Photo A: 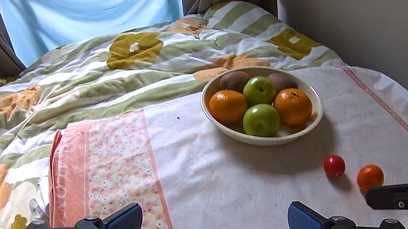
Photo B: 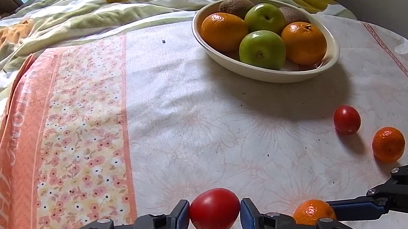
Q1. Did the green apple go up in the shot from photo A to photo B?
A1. yes

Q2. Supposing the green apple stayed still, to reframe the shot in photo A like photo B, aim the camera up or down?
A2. down

